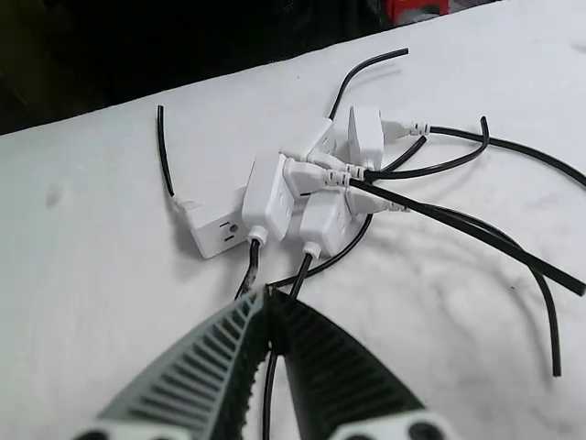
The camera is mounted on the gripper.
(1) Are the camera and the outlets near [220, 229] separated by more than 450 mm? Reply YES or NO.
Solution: NO
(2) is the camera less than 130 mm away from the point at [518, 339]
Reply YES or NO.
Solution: NO
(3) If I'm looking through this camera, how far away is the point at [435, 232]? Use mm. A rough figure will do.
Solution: 224 mm
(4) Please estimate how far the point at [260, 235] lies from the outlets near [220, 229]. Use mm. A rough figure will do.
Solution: 33 mm
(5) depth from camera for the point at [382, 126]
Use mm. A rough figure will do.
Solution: 266 mm
